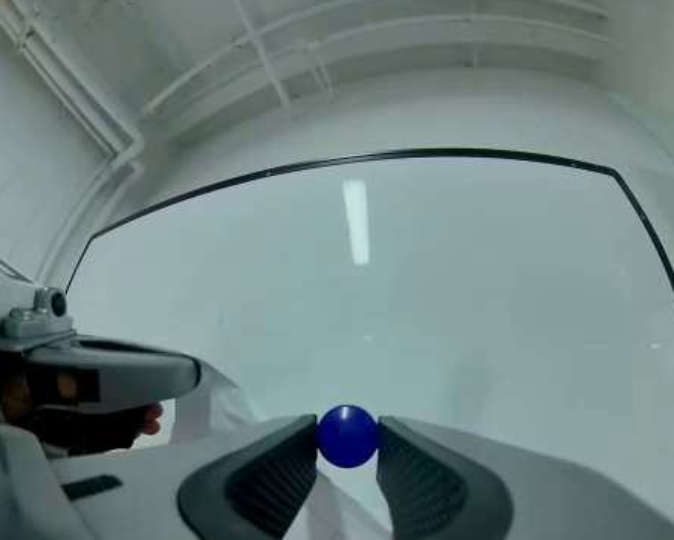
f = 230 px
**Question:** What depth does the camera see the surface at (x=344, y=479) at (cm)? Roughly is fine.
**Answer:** I'd say 13 centimetres.

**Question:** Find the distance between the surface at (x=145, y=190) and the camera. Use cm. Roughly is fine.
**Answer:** About 171 centimetres.

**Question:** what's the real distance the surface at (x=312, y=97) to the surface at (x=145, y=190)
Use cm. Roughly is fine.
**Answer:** approx 159 centimetres

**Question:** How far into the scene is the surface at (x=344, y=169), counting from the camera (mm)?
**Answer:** About 312 millimetres.

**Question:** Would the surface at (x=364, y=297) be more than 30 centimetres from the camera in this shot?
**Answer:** no

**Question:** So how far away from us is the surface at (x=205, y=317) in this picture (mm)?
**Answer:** The camera is 235 millimetres from the surface at (x=205, y=317).

